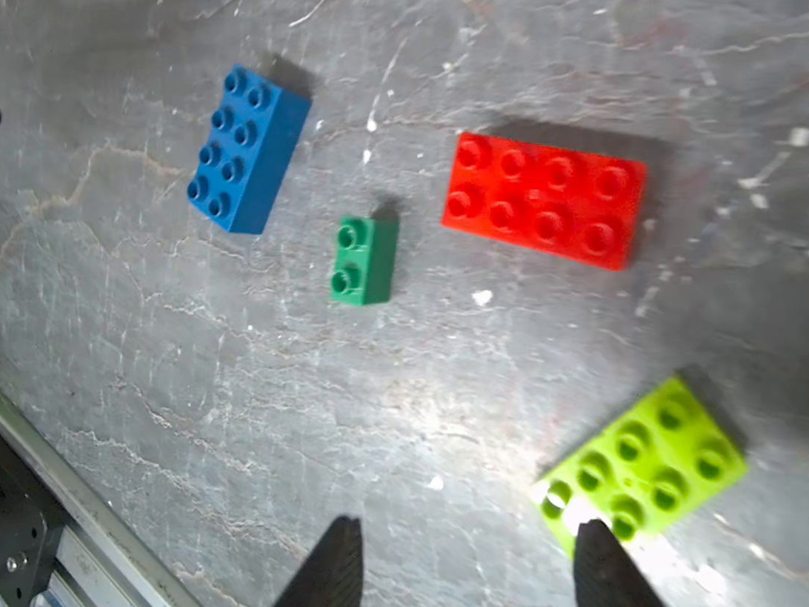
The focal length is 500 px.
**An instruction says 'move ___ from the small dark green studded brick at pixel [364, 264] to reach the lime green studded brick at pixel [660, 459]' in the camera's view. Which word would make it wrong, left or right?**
left

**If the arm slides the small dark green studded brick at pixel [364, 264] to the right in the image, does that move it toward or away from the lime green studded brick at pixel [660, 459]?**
toward

